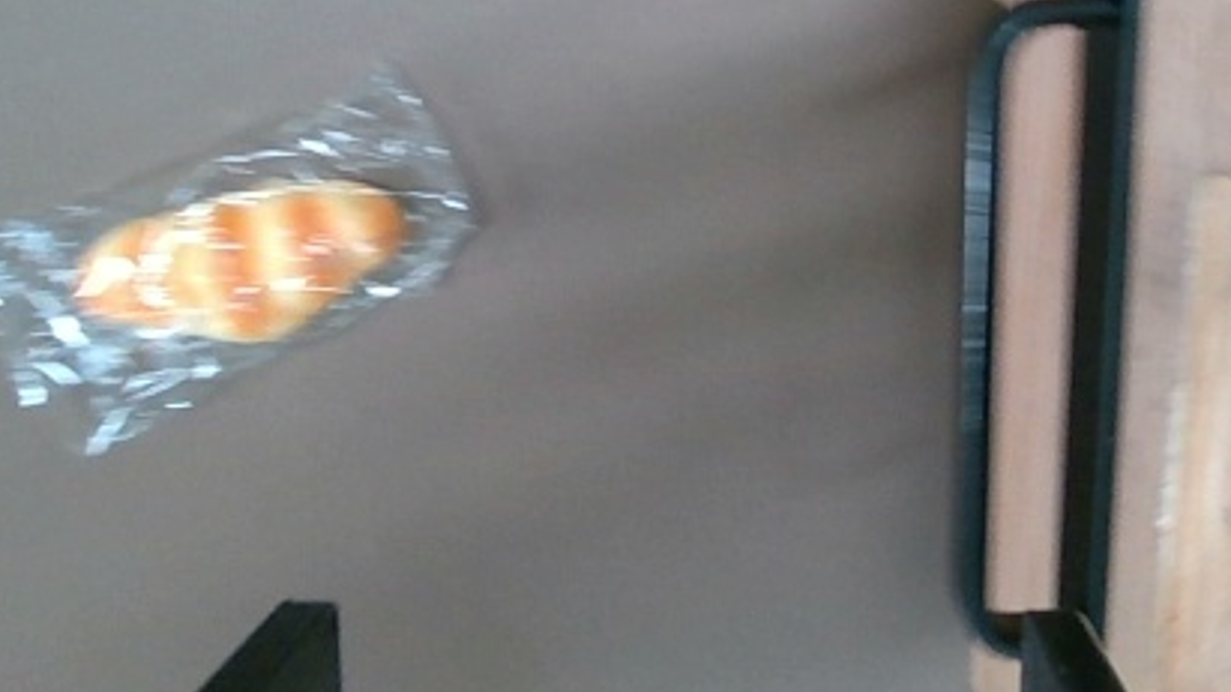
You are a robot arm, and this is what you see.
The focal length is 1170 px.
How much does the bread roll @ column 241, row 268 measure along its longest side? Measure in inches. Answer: 5.4 in end to end.
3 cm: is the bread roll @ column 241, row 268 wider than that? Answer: yes
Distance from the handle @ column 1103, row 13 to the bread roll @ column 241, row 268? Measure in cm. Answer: Looks like 35.3 cm.
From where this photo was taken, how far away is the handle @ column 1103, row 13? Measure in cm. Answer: It's roughly 24.3 cm from the lens.
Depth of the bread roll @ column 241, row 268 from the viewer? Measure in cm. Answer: It's about 45.4 cm away.
